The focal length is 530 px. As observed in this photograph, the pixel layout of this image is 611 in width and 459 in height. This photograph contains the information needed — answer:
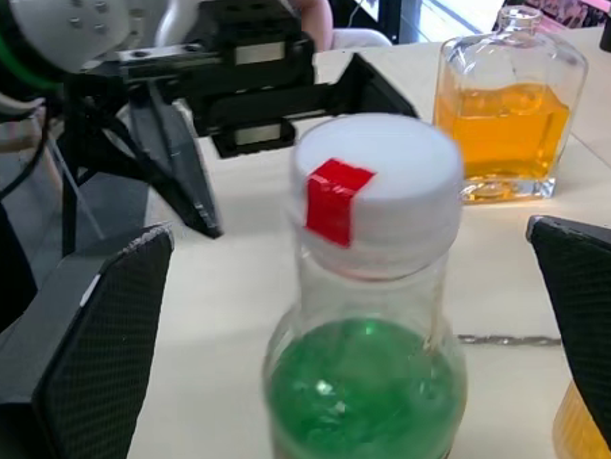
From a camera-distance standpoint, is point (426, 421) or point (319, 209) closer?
point (319, 209)

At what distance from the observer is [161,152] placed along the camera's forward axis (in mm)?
153

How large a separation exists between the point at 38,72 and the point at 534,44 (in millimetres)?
320

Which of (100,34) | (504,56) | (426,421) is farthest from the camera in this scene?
(504,56)

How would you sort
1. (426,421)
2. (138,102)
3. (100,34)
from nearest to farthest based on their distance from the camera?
(426,421) < (138,102) < (100,34)

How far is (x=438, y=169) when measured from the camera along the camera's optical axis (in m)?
0.097

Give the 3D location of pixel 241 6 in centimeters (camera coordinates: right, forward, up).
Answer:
(-2.6, 20.9, 9.0)

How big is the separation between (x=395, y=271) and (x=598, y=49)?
2.321ft

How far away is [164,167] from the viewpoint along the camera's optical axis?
0.153 metres

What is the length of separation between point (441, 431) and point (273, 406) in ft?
0.151

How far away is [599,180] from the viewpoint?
44.1cm

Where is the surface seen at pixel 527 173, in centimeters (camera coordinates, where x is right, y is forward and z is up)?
(17.2, 40.8, 4.3)

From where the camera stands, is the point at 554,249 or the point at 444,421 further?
the point at 444,421

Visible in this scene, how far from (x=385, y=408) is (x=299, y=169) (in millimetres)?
72

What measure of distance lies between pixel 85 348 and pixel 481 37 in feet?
1.233

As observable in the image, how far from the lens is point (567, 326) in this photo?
92 millimetres

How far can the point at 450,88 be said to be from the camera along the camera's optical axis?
1.233 feet

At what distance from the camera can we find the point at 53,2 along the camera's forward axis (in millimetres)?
264

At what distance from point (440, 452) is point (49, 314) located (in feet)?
0.392

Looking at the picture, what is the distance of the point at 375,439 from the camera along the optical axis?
5.50 inches

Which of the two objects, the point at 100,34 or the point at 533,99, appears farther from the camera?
the point at 533,99

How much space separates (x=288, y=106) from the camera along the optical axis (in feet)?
0.734

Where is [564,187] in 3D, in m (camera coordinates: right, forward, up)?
(0.214, 0.436, 0.035)
